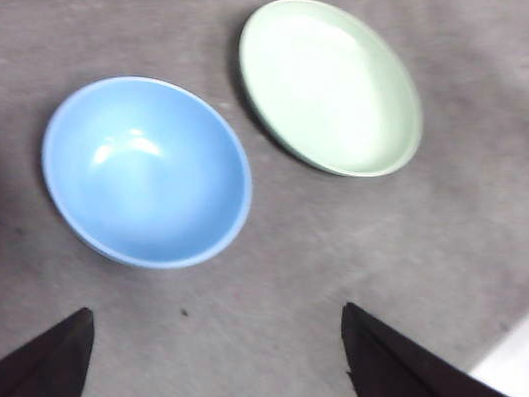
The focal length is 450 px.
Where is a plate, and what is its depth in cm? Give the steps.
Position in the image: (331, 85)
Edges: (252, 13), (403, 165)
Size in the image = sqrt((403 - 252)^2 + (165 - 13)^2) = 214 px
Real size: about 20.5 cm
Distance from the camera = focal length * real size / size in the image = 450 * 20.5 / 214 = 43.1 cm
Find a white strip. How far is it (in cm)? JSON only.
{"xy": [504, 363], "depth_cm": 42.1}
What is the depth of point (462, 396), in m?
0.08
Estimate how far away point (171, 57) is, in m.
0.40
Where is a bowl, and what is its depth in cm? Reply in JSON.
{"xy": [148, 170], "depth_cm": 34.0}
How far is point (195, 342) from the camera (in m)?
0.32
